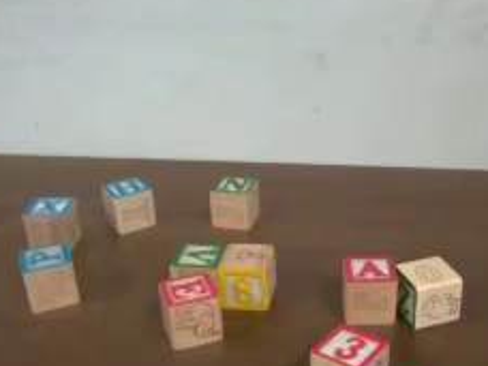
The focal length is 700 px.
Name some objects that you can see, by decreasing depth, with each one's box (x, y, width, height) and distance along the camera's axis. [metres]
- wooden alphabet block: [210, 178, 49, 51]; 0.520 m
- wooden alphabet block: [103, 178, 53, 57]; 0.516 m
- wooden alphabet block: [24, 197, 57, 51]; 0.489 m
- wooden alphabet block: [19, 242, 60, 70]; 0.427 m
- wooden alphabet block: [218, 244, 58, 66]; 0.423 m
- wooden alphabet block: [342, 257, 56, 68]; 0.410 m
- wooden alphabet block: [398, 257, 64, 73]; 0.405 m
- wooden alphabet block: [158, 272, 65, 79]; 0.394 m

